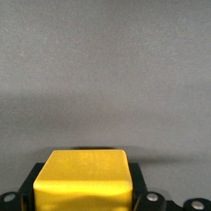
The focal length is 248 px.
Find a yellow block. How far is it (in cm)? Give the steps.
Pixel: (83, 192)
Endpoints: (34, 196), (132, 196)
Apparent size = 132 − 34 = 98 px
Physical size ≈ 4.7 cm
Depth = focal length × physical size ÷ apparent size = 248 × 4.7 ÷ 98 = 11.9 cm
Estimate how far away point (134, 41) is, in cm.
17.2
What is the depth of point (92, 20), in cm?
16.9
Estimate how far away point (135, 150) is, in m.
0.18
